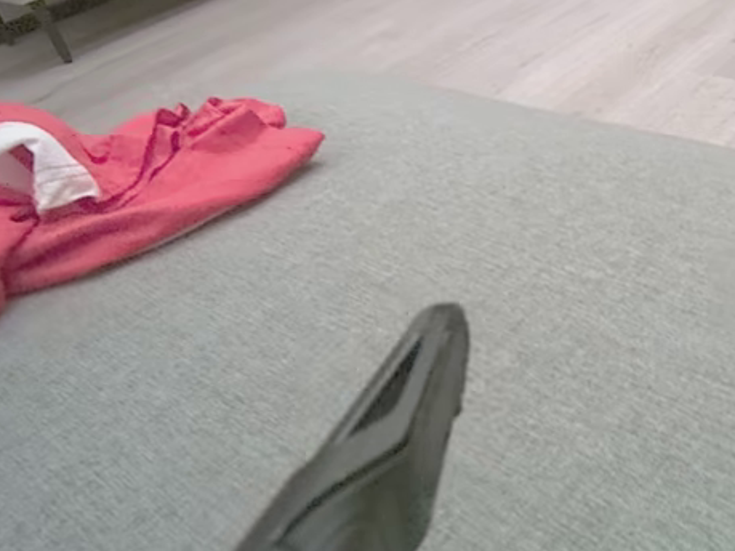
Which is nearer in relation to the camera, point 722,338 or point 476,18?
point 722,338

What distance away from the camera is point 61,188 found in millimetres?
383

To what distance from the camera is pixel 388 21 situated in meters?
1.737

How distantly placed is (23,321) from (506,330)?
20.1 centimetres

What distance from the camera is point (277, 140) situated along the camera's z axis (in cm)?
41.2

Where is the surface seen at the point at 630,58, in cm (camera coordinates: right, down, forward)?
(43.4, -37.3, 129.0)

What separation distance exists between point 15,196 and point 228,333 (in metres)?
0.152

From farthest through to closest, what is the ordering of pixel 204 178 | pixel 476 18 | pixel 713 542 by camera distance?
pixel 476 18
pixel 204 178
pixel 713 542

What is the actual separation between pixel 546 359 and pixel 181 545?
0.110 meters

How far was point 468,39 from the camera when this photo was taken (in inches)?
60.40

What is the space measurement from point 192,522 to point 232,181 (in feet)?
0.616

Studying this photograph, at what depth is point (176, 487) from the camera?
25.2 centimetres

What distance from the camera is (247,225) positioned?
1.224 feet

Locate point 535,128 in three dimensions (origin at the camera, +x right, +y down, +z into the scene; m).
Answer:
(0.082, -0.074, 0.391)

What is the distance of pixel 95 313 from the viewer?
348mm

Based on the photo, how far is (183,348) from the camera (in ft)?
1.007

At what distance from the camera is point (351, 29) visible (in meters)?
1.739

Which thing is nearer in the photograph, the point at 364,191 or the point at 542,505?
the point at 542,505

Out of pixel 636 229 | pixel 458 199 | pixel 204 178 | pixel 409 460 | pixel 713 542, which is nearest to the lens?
pixel 409 460

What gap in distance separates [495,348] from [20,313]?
0.685 feet

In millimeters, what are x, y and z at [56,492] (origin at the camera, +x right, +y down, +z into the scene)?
(-88, 64, 269)

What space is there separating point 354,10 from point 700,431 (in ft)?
5.791

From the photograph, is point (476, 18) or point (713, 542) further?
point (476, 18)
